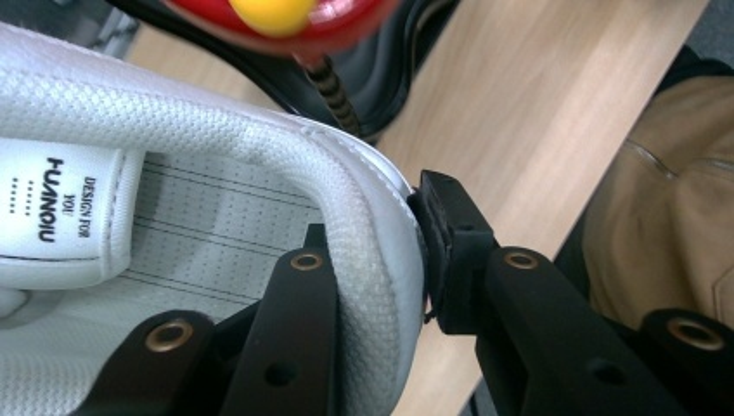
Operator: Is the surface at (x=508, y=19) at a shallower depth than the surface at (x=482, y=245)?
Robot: no
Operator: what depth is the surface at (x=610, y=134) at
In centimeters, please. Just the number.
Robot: 44.0
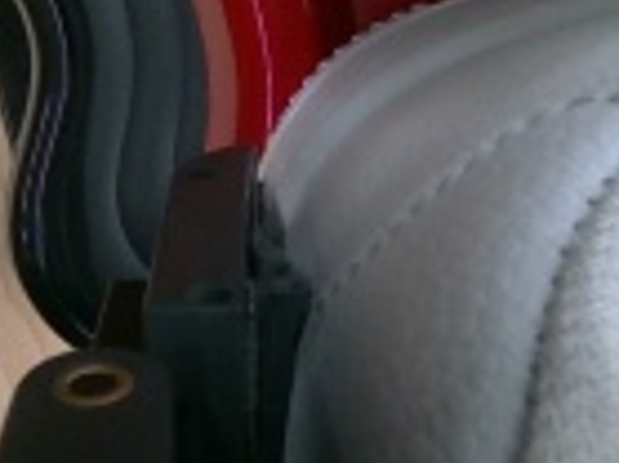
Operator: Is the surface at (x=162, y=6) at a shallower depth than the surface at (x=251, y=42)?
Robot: no
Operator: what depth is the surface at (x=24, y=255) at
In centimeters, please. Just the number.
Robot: 35.0
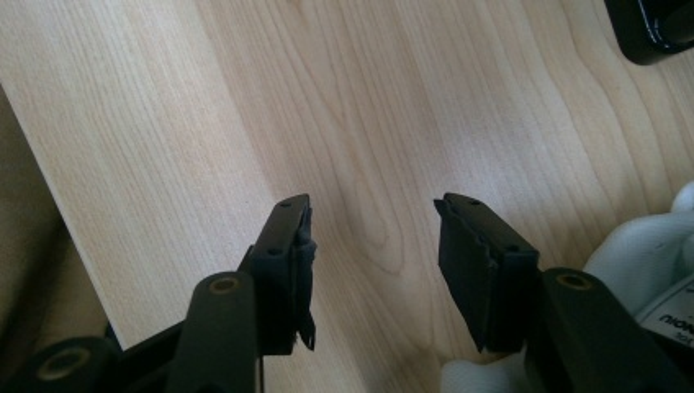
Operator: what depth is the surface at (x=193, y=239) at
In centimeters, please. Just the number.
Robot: 14.7
